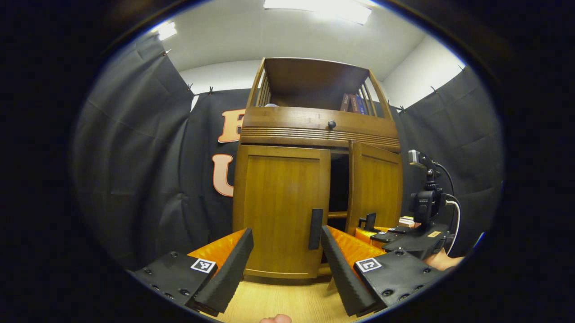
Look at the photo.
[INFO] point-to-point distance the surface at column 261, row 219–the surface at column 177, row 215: 76.2 cm
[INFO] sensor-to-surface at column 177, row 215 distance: 68.6 cm
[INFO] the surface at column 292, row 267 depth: 33.9 cm
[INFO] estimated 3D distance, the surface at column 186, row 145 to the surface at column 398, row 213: 129.0 cm
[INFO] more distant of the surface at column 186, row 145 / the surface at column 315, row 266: the surface at column 186, row 145
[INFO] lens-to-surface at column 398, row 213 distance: 35.9 cm
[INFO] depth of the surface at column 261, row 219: 37.2 cm
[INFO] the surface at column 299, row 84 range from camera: 76.5 cm
